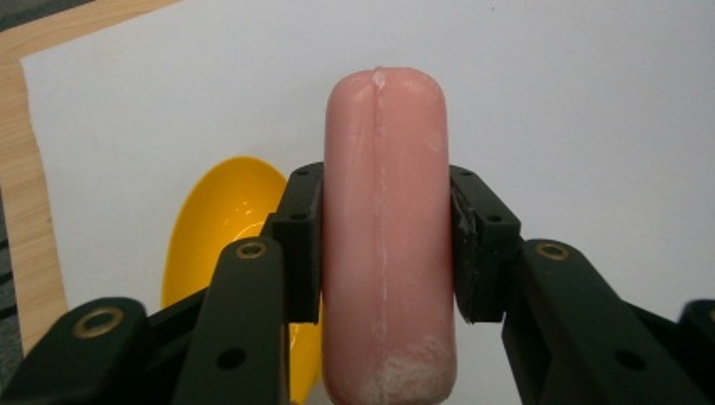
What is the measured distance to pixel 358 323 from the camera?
6.9 centimetres

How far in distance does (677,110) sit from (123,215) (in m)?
0.387

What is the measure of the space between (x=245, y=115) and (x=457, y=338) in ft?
0.667

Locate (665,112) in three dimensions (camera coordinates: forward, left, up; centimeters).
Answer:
(25.8, -21.9, 6.4)

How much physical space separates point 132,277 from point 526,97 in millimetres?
291

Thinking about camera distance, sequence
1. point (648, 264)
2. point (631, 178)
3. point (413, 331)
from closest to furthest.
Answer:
1. point (413, 331)
2. point (648, 264)
3. point (631, 178)

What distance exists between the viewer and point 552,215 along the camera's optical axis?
0.764 ft

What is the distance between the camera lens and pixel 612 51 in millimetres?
278

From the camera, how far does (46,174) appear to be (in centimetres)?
24.8

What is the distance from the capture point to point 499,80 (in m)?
0.270

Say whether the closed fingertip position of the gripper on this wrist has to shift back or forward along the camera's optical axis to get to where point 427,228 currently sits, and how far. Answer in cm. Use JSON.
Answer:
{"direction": "back", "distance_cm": 3.4}

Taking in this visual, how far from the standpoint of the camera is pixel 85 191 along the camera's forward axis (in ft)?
0.795

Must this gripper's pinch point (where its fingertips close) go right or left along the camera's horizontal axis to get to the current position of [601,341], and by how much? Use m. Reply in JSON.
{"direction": "right", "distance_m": 0.029}

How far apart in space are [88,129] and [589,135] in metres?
0.353

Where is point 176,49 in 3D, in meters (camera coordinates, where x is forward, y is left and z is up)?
(0.283, 0.141, 0.119)

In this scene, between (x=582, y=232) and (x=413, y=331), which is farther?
(x=582, y=232)

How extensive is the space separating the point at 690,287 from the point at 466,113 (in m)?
0.172

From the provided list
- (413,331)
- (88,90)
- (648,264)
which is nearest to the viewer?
(413,331)

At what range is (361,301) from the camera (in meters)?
0.070

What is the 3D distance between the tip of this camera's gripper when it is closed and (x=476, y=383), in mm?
151

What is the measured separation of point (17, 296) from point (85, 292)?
0.057 metres

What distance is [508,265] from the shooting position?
7.3 centimetres

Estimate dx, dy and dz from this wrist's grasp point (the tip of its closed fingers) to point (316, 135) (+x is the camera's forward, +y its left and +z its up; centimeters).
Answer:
(14.7, 3.4, 4.2)

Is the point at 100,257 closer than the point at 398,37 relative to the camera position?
Yes

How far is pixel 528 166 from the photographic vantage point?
24.5 centimetres

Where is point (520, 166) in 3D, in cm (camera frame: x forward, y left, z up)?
(24.5, -10.9, 2.5)

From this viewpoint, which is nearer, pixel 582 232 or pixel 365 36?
pixel 582 232
